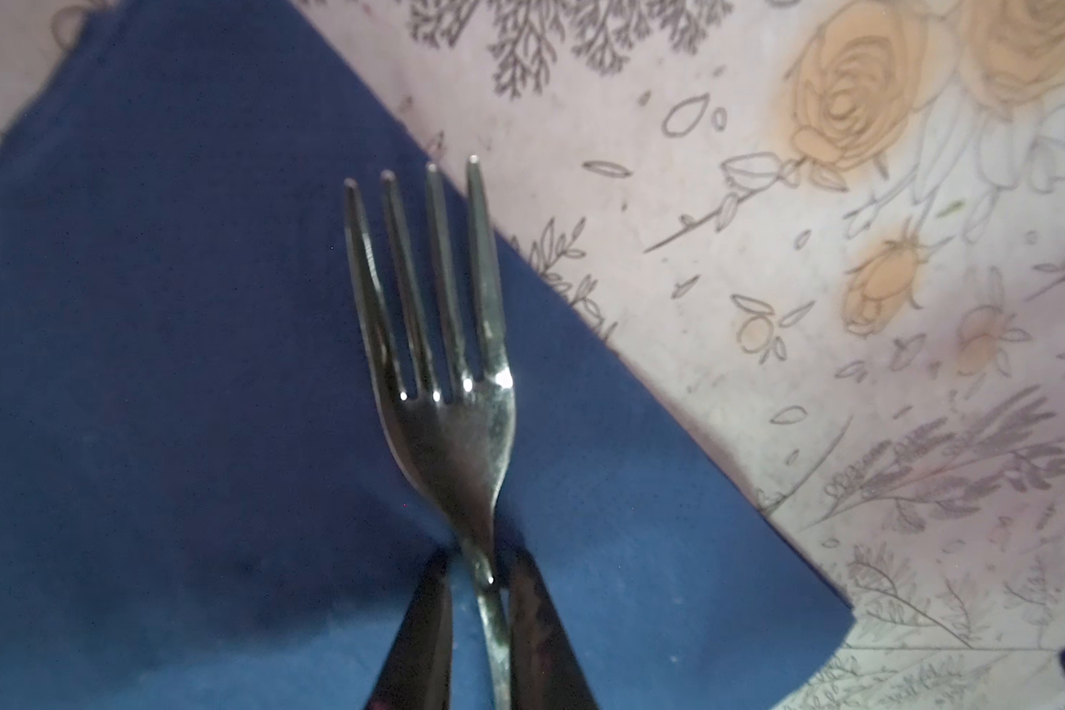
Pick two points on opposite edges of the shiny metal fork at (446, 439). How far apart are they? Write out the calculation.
Physical size ≈ 2.1 cm
Opposite edges: (391, 448), (514, 429)
Apparent size = √((514 - 391)² + (448 - 429)²) = 124 px
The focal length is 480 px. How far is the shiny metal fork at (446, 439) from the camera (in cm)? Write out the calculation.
Distance from the camera = focal length × physical size / apparent size = 480 × 2.1 / 124 = 8.1 cm
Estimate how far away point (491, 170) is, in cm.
7.4
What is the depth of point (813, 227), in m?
0.091
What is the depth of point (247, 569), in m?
0.082
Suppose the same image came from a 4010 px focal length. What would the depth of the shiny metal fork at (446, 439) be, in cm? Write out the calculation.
Distance from the camera = focal length × physical size / apparent size = 4010 × 2.1 / 124 = 67.9 cm
